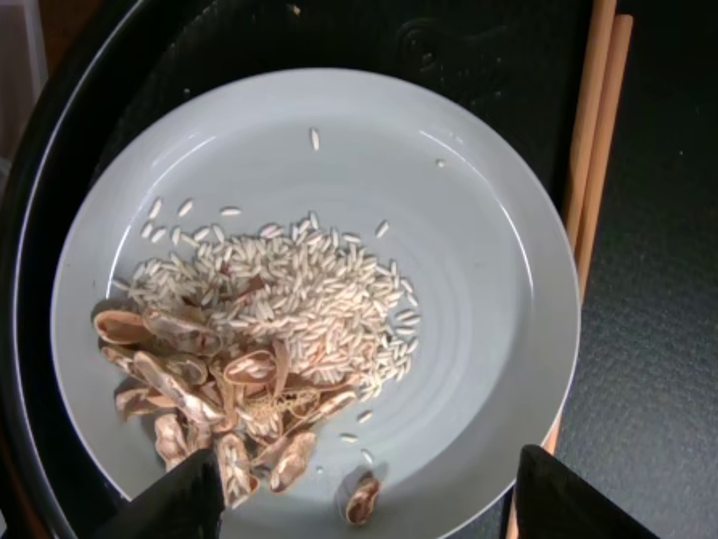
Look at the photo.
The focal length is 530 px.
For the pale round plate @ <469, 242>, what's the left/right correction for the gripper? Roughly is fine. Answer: Right 0.04 m
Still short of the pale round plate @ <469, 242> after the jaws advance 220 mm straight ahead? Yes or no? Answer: No
